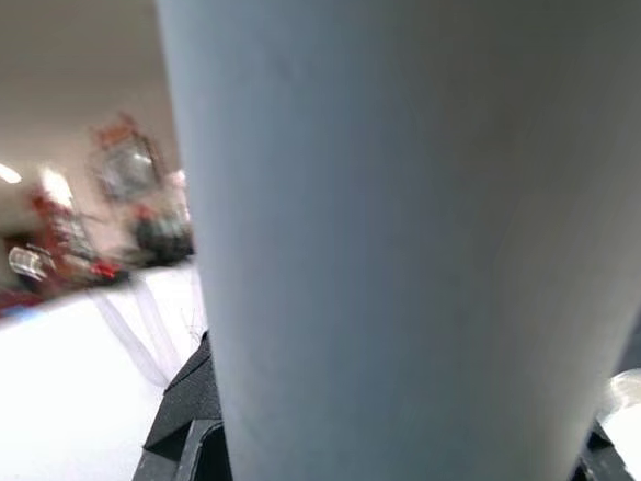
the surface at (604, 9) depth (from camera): 1.5 in
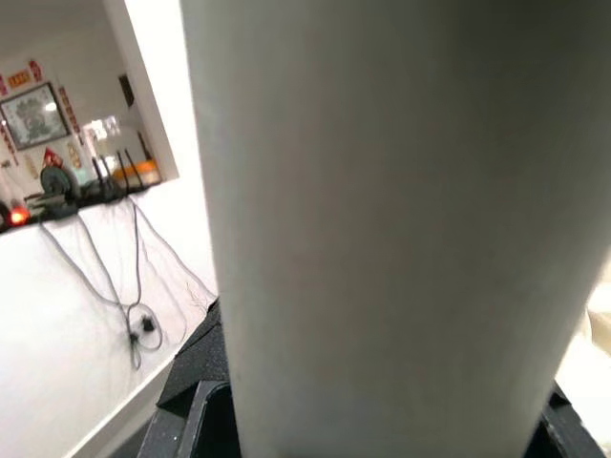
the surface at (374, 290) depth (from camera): 1.8 in
